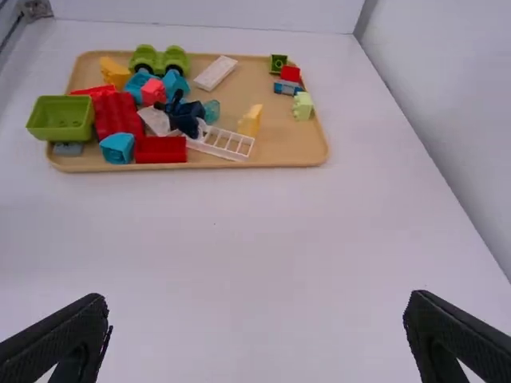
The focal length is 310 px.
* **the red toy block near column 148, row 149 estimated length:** 63 millimetres
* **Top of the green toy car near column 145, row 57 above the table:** 33 millimetres
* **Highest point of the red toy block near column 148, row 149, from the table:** 29 millimetres
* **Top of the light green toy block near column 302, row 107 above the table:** 35 millimetres
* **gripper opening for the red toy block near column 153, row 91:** 34 millimetres
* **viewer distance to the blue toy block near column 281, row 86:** 529 millimetres
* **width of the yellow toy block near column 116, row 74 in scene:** 46 millimetres
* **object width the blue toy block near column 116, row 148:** 37 millimetres
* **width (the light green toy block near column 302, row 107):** 31 millimetres
